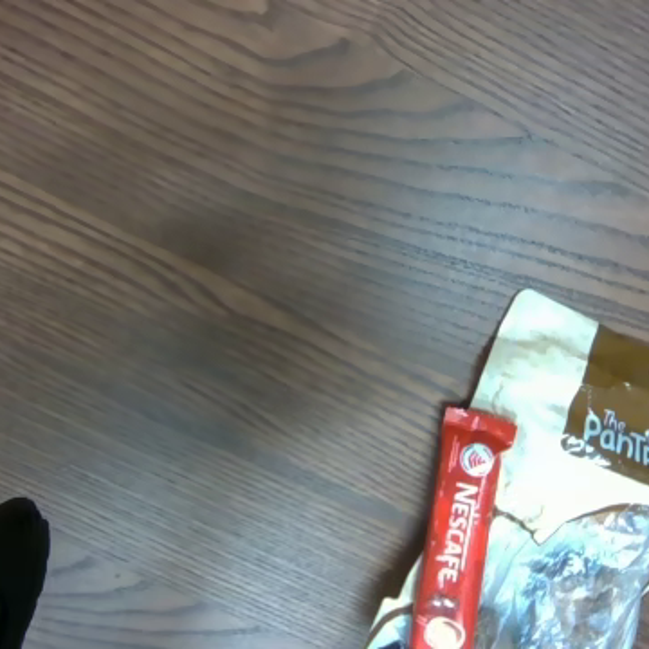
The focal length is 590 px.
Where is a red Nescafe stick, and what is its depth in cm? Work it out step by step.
Location: (478, 435)
Endpoints: (430, 527), (487, 536)
Size in the image = √((487 - 430)² + (536 - 527)²) = 58 px
True size ≈ 2.7 cm
Distance = focal length × true size / size in the image = 590 × 2.7 / 58 = 27.5 cm
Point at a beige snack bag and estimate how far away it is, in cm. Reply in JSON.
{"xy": [646, 433], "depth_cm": 27.8}
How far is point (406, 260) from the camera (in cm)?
27.8
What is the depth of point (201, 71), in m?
0.26
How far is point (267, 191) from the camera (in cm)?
27.1
